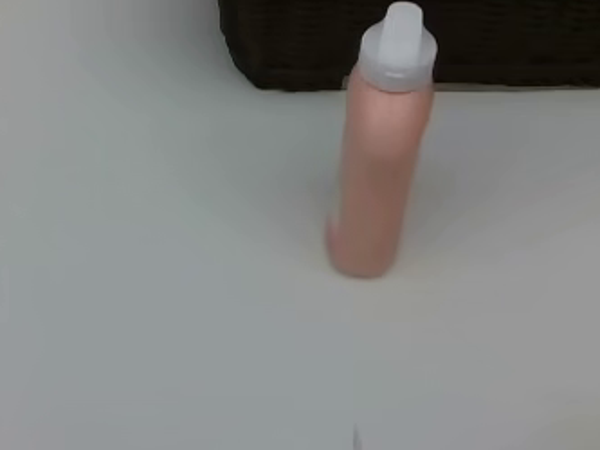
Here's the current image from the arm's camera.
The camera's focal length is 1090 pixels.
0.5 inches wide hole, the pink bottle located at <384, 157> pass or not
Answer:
no
